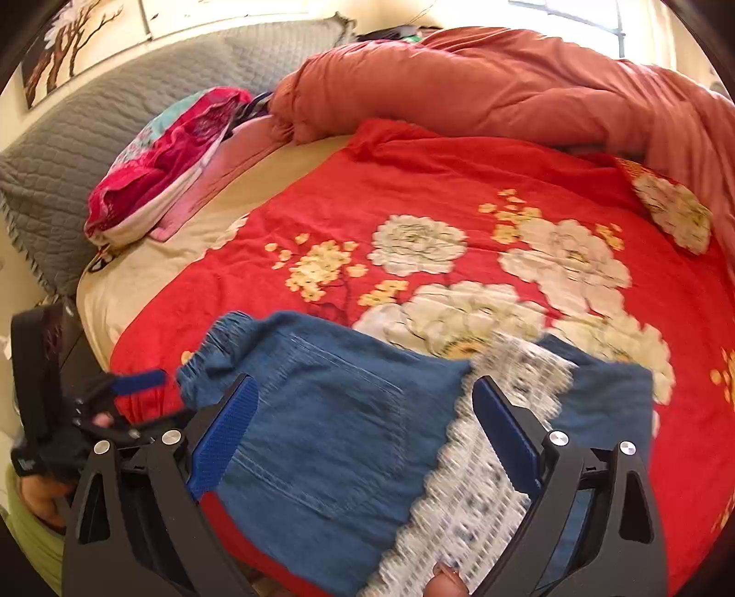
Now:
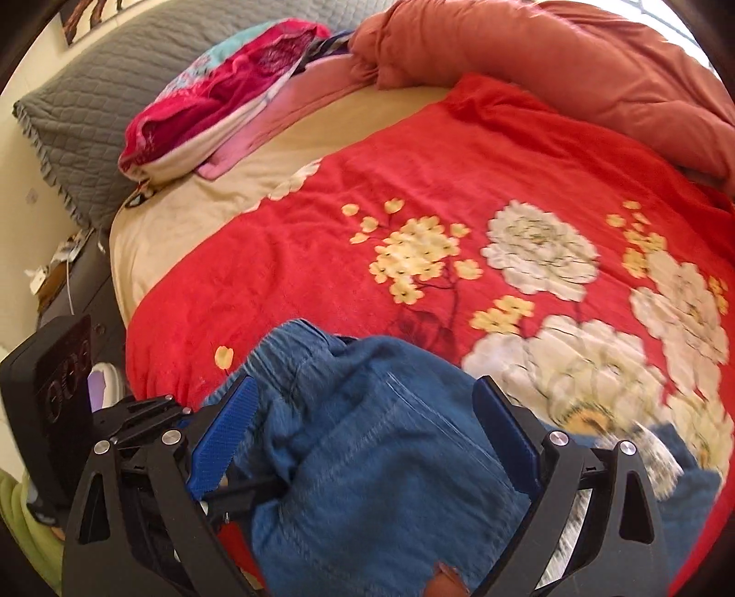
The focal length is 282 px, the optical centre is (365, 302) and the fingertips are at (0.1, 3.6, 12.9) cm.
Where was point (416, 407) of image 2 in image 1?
[313, 350]
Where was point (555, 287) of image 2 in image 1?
[427, 267]
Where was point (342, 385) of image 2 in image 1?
[258, 343]
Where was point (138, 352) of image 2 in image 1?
[122, 372]
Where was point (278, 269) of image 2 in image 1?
[222, 295]
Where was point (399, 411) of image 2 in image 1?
[300, 354]
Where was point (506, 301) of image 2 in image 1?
[385, 284]
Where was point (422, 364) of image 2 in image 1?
[318, 326]
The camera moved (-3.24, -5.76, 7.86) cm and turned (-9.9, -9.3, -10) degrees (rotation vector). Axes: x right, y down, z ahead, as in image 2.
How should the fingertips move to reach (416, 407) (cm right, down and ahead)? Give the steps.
In image 1: (313, 350)
Lens distortion: small
Corrected for the turn = (313, 350) rotated by (9.9, 9.3, 10) degrees = (356, 295)
Disparity in y = 295 - 407 = -112 px
Pixels from centre = 295 - 302 = -7 px
Depth = (focal length * move down - pixels from centre * move ahead) / disparity = (282 * (-5.76) - (-7) * 7.86) / (-112) = (-1624.32 - (-55.02)) / (-112) = -1569.3 / (-112) = 14.0 cm
Right of the camera ≈ 2.7 cm
Down from the camera ≈ 5.5 cm
From the fingertips = (right, down, depth) - fingertips = (2.7, 5.5, 14.0) - (0.1, 3.6, 12.9) = (2.6, 1.9, 1.1) cm
Would the fingertips close on that exact spot? no
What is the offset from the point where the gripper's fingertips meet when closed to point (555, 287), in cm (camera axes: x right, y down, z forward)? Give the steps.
In image 1: (427, 267)
Lens distortion: too large to triangulate
Estimated depth ≈ 19.0 cm
Right of the camera ≈ 15.4 cm
Down from the camera ≈ -1.2 cm
From the fingertips = (right, down, depth) - fingertips = (15.4, -1.2, 19.0) - (0.1, 3.6, 12.9) = (15.3, -4.8, 6.1) cm
Would the fingertips close on that exact spot? no
